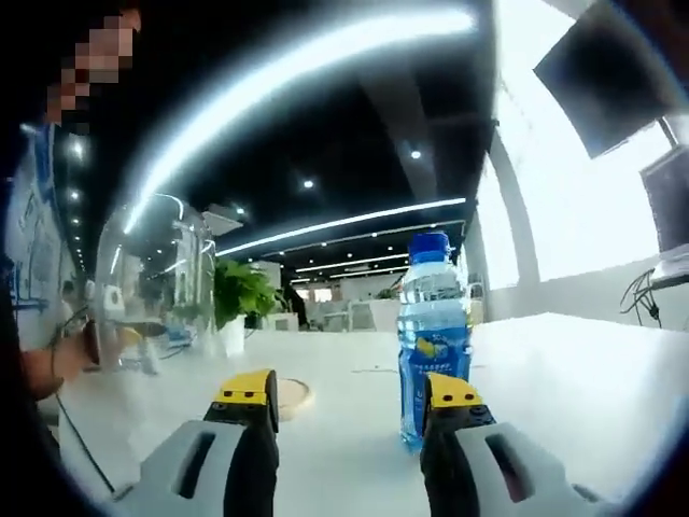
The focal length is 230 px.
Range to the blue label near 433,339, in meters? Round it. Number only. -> 0.16
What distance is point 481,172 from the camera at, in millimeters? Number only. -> 3138
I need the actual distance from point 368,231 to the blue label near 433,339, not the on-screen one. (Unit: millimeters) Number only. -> 5011
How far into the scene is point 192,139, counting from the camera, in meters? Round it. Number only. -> 1.72
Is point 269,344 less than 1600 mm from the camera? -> yes
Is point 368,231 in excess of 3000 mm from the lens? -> yes
